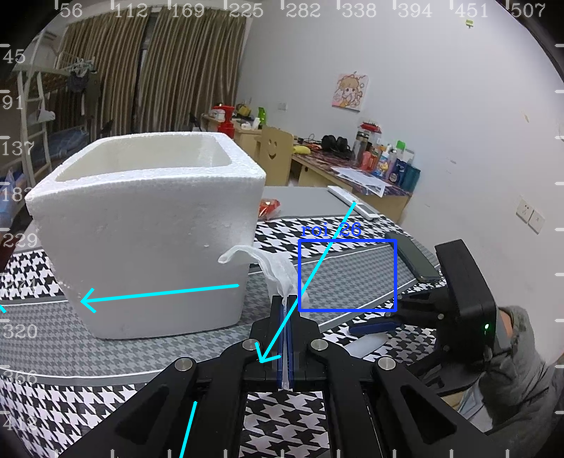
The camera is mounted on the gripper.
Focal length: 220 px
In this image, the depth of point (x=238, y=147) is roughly 18.4 cm.
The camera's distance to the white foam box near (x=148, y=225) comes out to 11.2 cm.
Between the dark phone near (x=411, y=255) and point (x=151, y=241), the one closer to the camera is point (x=151, y=241).
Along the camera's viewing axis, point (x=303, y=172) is 103.7 cm out.
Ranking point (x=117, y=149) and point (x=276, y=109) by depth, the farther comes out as point (x=276, y=109).
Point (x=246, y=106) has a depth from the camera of 253.4 cm.
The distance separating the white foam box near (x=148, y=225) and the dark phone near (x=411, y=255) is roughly 46.1 cm.
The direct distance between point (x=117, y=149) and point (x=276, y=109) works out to 237.0 cm.
